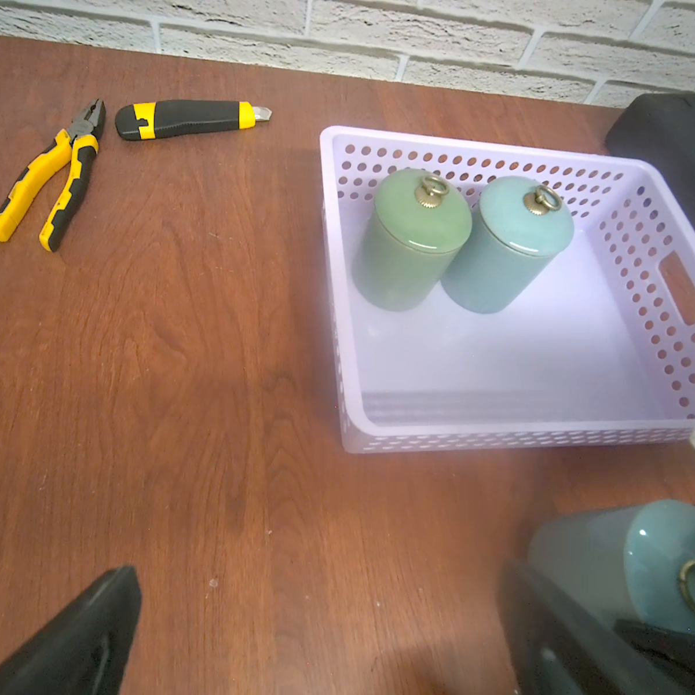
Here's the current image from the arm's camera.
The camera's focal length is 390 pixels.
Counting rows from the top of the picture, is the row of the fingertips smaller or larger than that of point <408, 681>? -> The row number is smaller for the fingertips.
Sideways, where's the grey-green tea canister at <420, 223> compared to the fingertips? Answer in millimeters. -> That's 74 millimetres right.
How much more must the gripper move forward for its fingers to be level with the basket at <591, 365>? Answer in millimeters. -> Approximately 266 millimetres.
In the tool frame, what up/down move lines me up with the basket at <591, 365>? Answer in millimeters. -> Shift 88 millimetres down.
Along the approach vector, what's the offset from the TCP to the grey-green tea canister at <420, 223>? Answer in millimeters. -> 241 millimetres in the pointing direction.
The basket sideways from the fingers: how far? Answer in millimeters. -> 257 millimetres right, approximately.
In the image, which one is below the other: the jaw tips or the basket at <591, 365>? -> The jaw tips appear below the basket at <591, 365> in the image.
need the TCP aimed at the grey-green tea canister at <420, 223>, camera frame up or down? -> Looks like up.
